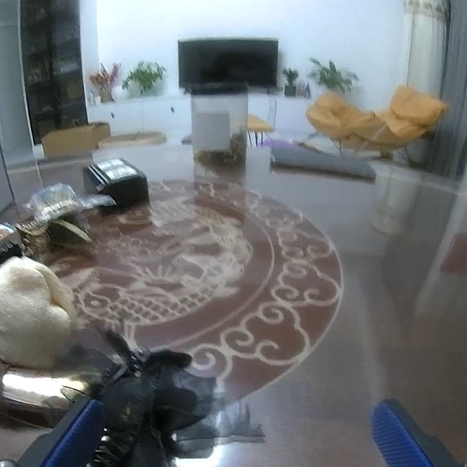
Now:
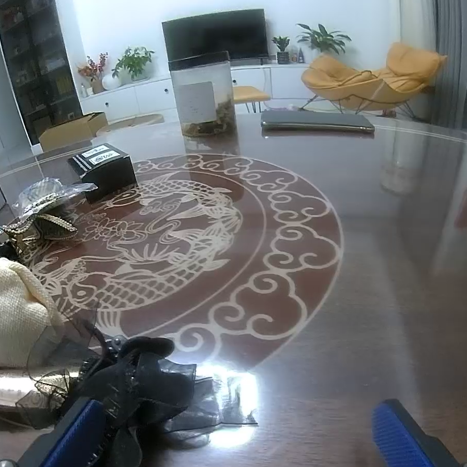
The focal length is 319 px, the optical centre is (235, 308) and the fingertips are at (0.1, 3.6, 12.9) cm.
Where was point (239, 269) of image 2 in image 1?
[249, 298]
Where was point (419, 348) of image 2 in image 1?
[407, 381]
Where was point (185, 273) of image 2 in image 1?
[198, 296]
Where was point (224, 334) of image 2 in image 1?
[235, 357]
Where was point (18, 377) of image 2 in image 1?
[32, 378]
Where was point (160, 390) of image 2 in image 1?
[181, 400]
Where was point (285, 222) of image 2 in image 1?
[292, 259]
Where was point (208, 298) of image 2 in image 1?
[220, 322]
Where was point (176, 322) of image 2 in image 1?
[189, 341]
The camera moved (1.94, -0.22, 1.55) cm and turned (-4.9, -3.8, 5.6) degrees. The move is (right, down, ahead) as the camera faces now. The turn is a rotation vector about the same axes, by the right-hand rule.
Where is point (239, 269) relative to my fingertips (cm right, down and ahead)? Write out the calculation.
Same point in image 1: (249, 298)
Lens distortion: small
Corrected for the turn = (249, 298) rotated by (4.9, 3.8, -5.6) degrees = (268, 268)
Shift in x = 268 - 239 = 29 px
Pixels from centre = 268 - 235 = 33 px
Depth = (focal length · move right - pixels from centre · move ahead) / shift = (319 · 1.94 - 33 · 1.55) / 29 = (618.86 - 51.15) / 29 = 567.71 / 29 = 19.6 cm
Right of the camera = (x - centre x) · depth / focal length = (239 - 235) · 19.6 / 319 = 0.2 cm
Down from the camera = (y - centre y) · depth / focal length = (269 - 308) · 19.6 / 319 = -2.4 cm
From the fingertips = (right, down, depth) - fingertips = (0.2, -2.4, 19.6) - (0.1, 3.6, 12.9) = (0.1, -6.0, 6.7) cm
Between the fingers? no
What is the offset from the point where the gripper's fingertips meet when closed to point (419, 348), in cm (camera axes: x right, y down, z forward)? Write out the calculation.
Same point in image 1: (407, 381)
Lens distortion: too large to triangulate
Depth by eye ≈ 14.4 cm
Right of the camera ≈ 9.5 cm
Down from the camera ≈ 2.0 cm
From the fingertips = (right, down, depth) - fingertips = (9.5, 2.0, 14.4) - (0.1, 3.6, 12.9) = (9.4, -1.6, 1.5) cm
Between the fingers? no
